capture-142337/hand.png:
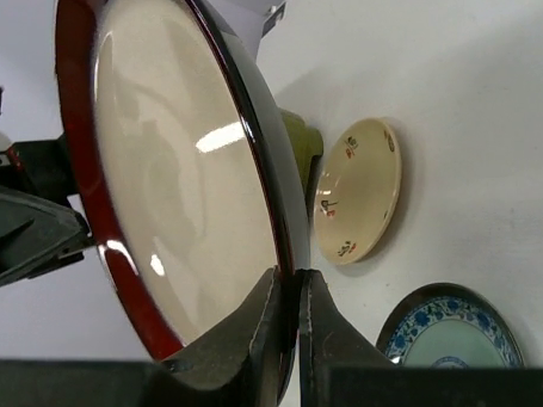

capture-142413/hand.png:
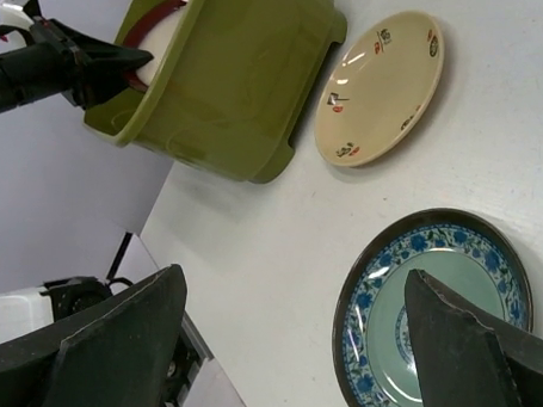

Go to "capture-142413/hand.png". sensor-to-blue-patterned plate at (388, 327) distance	0.32 m
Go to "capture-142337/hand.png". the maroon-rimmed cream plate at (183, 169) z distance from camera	0.22 m
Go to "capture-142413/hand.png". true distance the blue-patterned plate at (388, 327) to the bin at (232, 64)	0.28 m
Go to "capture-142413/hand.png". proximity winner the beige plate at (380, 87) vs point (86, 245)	The beige plate at (380, 87)
